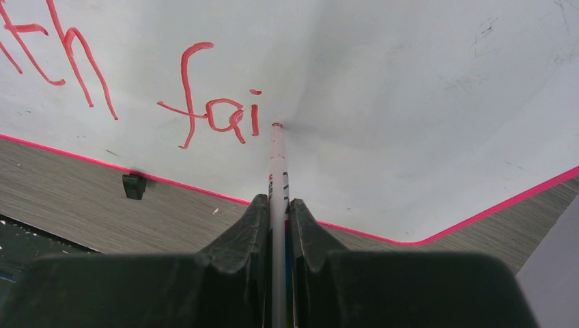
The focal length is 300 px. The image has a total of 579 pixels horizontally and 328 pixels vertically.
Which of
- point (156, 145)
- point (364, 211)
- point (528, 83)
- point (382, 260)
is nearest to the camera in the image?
point (382, 260)

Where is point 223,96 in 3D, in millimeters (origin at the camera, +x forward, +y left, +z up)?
(164, 35, 40)

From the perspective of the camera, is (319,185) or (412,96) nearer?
(412,96)

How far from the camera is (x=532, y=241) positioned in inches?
13.40

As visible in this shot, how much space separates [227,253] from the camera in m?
0.079

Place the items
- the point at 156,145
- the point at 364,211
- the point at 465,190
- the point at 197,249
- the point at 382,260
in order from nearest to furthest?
the point at 382,260
the point at 465,190
the point at 156,145
the point at 364,211
the point at 197,249

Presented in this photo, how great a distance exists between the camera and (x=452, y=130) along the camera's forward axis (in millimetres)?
153

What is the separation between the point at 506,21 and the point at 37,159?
370 mm

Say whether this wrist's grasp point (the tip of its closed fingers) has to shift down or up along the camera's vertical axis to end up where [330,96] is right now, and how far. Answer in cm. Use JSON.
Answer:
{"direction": "up", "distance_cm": 5.4}

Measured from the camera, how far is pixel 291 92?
0.152 meters

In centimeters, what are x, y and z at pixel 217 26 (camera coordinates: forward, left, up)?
(12.8, 3.0, 6.2)

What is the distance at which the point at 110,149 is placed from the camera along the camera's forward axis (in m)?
0.237

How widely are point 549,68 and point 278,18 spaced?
4.36 inches

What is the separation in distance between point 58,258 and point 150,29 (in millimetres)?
132

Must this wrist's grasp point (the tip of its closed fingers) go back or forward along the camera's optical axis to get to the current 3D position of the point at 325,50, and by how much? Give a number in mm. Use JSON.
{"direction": "back", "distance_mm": 21}

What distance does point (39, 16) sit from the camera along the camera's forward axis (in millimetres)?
141

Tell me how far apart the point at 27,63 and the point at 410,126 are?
0.221 meters

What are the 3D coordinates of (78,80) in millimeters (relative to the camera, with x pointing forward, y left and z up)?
(175, 124, 52)

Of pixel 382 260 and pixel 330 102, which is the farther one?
pixel 330 102

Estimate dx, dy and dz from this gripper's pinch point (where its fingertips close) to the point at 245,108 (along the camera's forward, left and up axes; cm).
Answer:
(1.9, 2.0, 5.2)

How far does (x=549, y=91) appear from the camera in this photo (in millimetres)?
124

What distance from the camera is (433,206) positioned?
0.221 m

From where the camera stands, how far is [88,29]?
0.468 ft

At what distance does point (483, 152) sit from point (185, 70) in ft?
0.550

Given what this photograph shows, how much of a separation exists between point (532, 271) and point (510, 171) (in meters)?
0.268

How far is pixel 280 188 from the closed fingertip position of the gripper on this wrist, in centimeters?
1.7

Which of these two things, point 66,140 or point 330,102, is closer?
point 330,102
